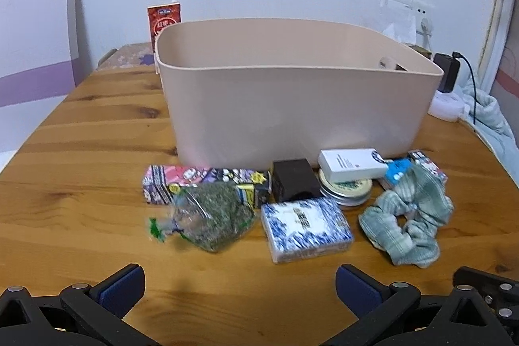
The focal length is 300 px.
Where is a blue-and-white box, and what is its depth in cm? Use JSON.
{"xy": [306, 229], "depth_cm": 22.0}
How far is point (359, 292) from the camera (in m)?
0.112
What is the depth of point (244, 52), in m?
0.378
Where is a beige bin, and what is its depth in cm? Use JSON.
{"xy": [258, 92], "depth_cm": 21.5}
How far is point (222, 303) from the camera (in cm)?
19.9
